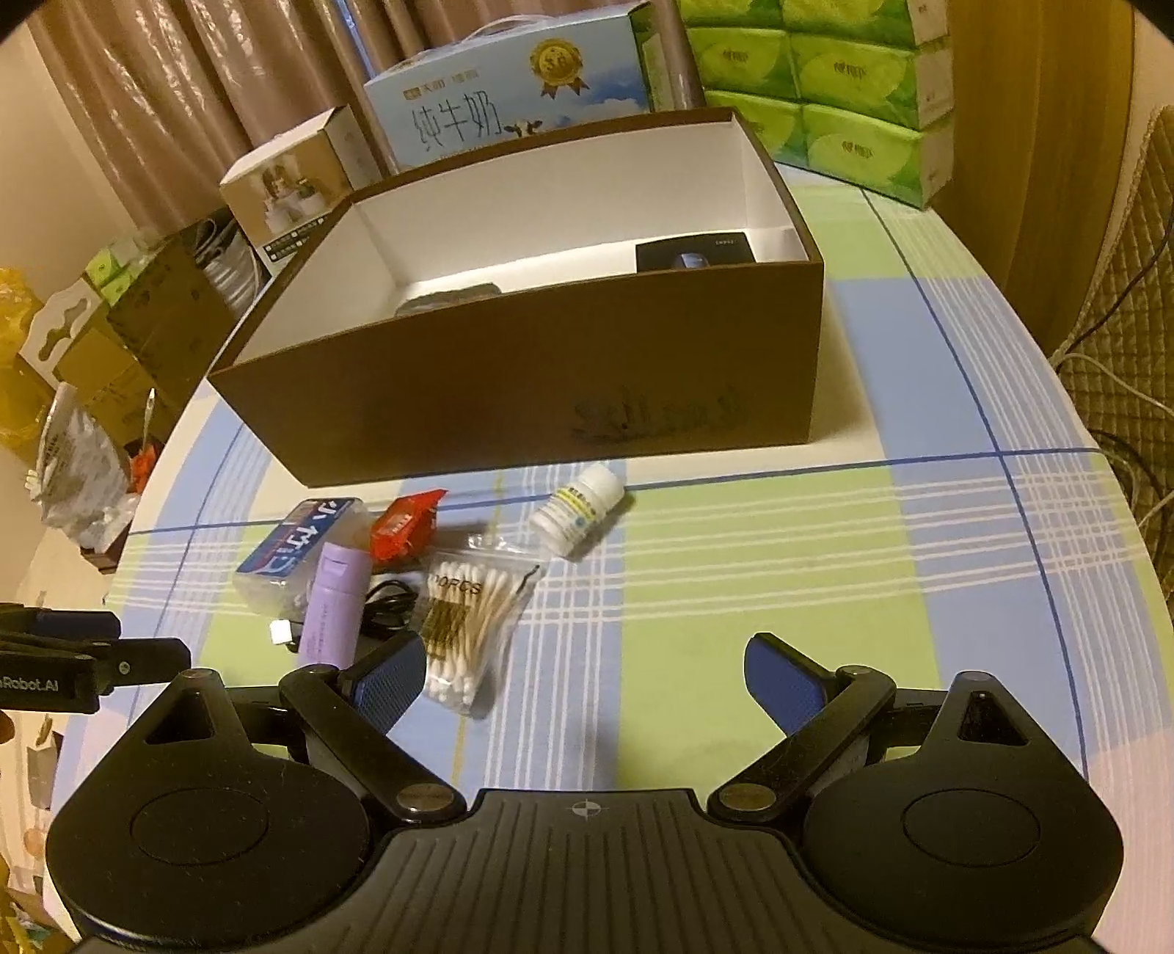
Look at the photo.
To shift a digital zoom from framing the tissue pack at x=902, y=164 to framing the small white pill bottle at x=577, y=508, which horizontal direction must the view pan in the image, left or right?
left
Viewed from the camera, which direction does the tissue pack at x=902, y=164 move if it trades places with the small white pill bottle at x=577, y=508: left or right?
left
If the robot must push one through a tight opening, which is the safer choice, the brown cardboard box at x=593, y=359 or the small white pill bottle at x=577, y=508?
the small white pill bottle
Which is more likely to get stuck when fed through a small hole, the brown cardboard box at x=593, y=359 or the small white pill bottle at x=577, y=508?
the brown cardboard box
